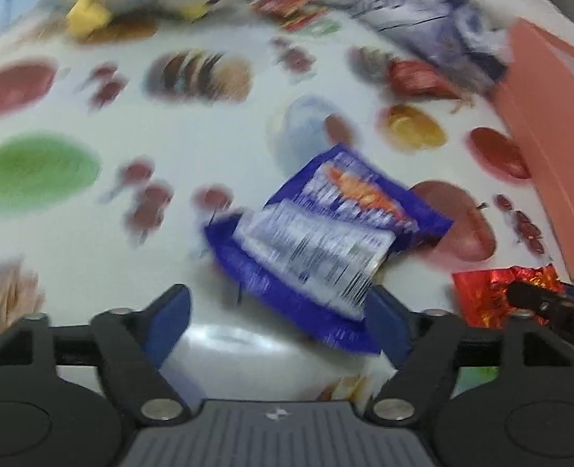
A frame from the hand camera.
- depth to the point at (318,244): 199 mm.
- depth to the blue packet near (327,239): 202 mm.
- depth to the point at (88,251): 203 mm.
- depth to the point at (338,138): 325 mm.
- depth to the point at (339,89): 374 mm.
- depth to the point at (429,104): 403 mm.
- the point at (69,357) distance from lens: 82 mm.
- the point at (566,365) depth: 70 mm.
